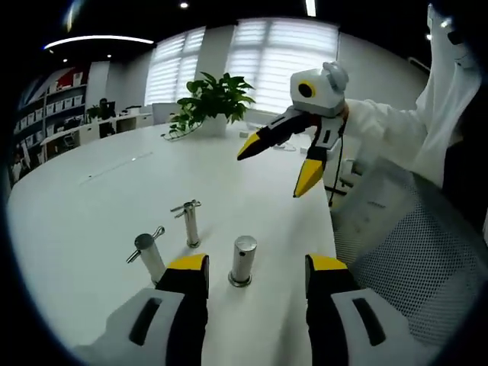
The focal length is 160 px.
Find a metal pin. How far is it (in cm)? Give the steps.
Pixel: (246, 244)
Edge pixels: (233, 259), (252, 262)
Apparent span = sqrt((252 - 233)^2 + (262 - 259)^2) = 19 px
Physical span: about 1.7 cm
Distance from the camera = focal length * physical span / apparent span = 160 * 1.7 / 19 = 14.3 cm
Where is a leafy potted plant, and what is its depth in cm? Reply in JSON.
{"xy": [216, 102], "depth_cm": 71.4}
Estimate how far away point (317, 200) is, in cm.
36.8
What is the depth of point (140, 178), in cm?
31.9
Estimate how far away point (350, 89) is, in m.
1.694
